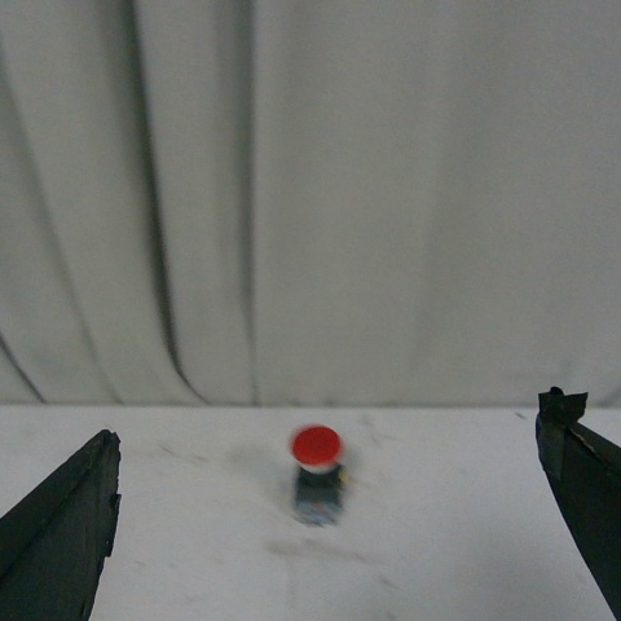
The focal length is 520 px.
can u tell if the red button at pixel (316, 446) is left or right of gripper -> Going by the photo, right.
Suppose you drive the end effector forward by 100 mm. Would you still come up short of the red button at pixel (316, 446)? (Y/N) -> Y.
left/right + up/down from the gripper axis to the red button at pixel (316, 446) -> It's 27 mm to the right and 197 mm down in the gripper's frame.
